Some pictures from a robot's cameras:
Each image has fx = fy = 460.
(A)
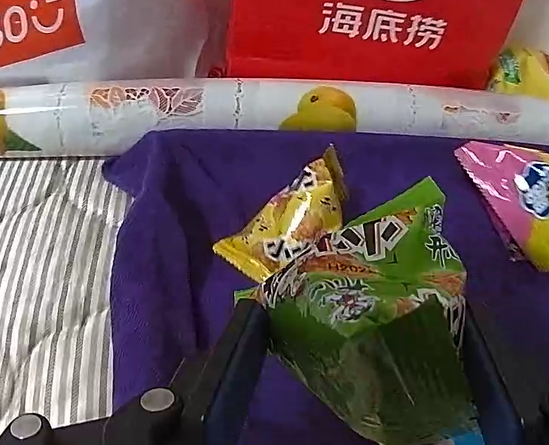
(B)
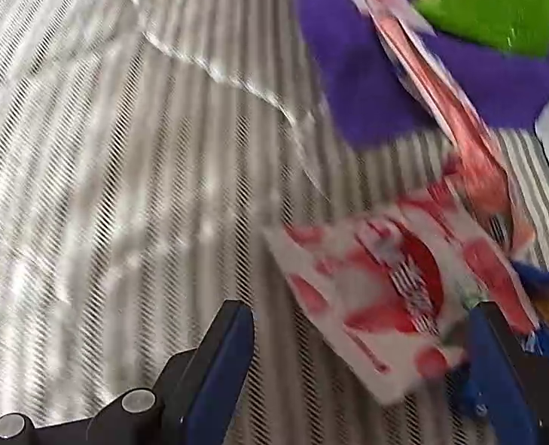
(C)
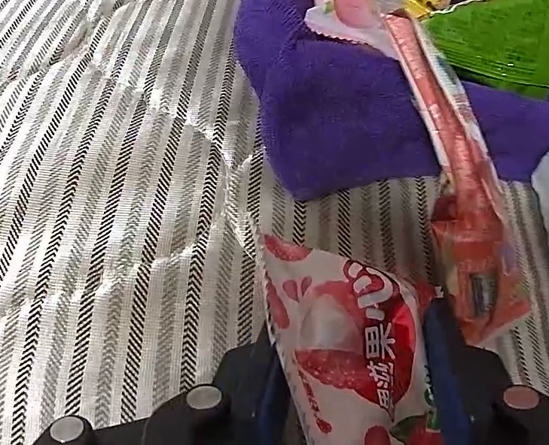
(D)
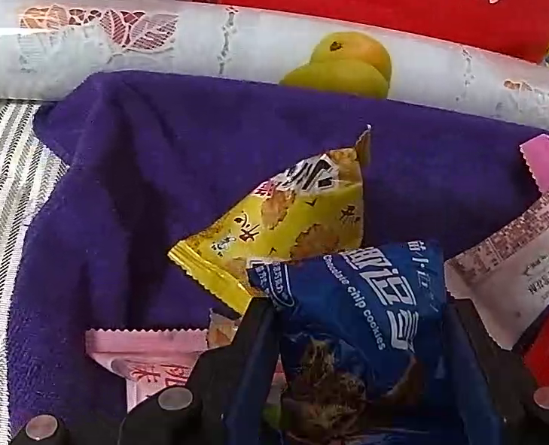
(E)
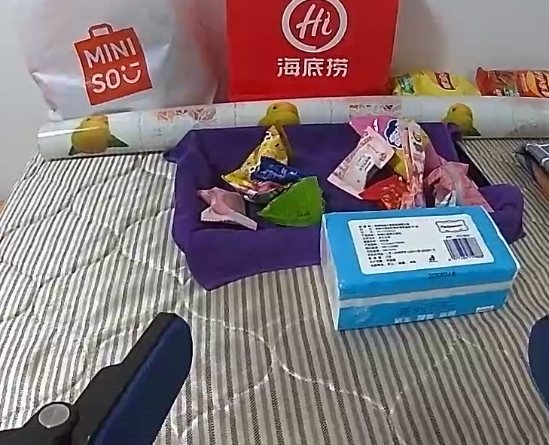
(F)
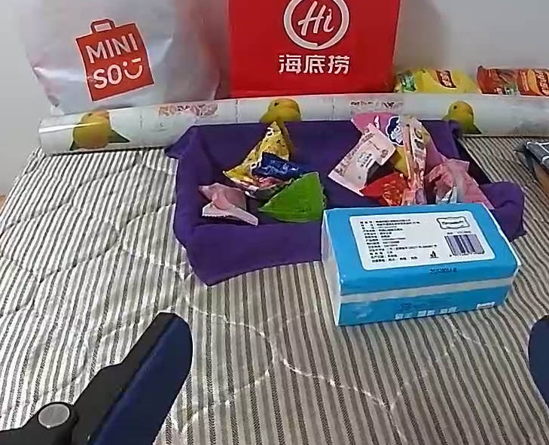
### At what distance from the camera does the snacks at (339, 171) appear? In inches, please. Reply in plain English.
21.1 inches or so.

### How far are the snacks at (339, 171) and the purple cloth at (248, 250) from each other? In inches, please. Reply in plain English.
About 6.9 inches, straight-line.

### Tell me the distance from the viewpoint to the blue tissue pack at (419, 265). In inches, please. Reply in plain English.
The camera is 13.8 inches from the blue tissue pack at (419, 265).

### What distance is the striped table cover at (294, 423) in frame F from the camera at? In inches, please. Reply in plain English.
Approximately 12.2 inches.

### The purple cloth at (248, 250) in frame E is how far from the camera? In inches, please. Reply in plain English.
Looks like 16.5 inches.

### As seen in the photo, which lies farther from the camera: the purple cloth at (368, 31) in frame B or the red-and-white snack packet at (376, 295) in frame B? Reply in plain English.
The purple cloth is deeper.

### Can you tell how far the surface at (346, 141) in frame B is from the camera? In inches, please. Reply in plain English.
Close to 7.3 inches.

